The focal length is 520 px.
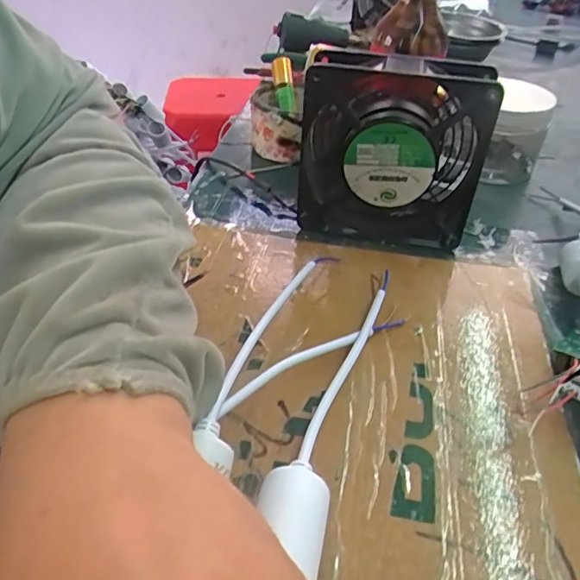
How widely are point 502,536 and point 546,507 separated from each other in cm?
2.7

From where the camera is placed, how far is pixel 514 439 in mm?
252

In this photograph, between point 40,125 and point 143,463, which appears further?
point 40,125

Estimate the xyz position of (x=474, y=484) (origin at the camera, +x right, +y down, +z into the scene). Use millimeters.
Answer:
(82, 87, 234)

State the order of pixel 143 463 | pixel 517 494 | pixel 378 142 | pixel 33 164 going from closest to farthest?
pixel 143 463
pixel 517 494
pixel 33 164
pixel 378 142

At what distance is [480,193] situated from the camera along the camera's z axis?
44.1 cm

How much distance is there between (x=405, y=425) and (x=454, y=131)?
19.3cm

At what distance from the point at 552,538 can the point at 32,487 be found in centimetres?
19.9

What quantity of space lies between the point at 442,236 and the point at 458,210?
0.02 meters

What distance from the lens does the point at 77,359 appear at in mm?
174

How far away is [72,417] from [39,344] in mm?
31

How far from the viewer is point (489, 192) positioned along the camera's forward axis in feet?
1.48

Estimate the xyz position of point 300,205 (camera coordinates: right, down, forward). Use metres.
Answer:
(0.008, -0.062, 0.383)

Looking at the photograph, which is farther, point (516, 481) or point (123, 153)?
point (123, 153)

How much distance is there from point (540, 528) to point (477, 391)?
0.07 m

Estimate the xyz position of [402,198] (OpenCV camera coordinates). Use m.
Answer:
(0.077, -0.062, 0.357)

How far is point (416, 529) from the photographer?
0.714ft

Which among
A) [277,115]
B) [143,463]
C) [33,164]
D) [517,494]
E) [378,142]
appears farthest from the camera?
[277,115]

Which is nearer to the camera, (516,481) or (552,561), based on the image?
(552,561)

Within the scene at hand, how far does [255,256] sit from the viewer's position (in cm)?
36.4

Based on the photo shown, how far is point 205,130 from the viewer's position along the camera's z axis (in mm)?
1079

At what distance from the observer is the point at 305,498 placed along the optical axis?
0.687 ft

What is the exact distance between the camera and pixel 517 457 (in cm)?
24.4
